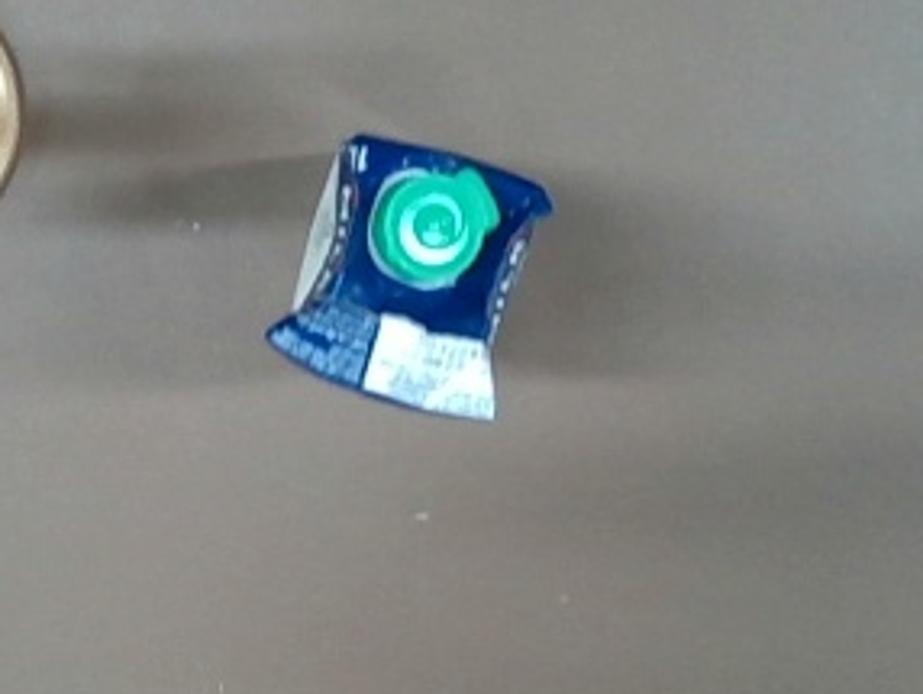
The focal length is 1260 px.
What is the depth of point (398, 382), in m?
0.359
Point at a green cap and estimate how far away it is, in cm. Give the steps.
Pixel: (430, 224)
Edges: (369, 229), (492, 229)
Apparent size = 492 - 369 = 123 px
Real size ≈ 3.5 cm
Distance = focal length * real size / apparent size = 1260 * 3.5 / 123 = 35.9 cm
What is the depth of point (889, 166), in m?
0.547
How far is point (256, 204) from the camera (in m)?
0.551
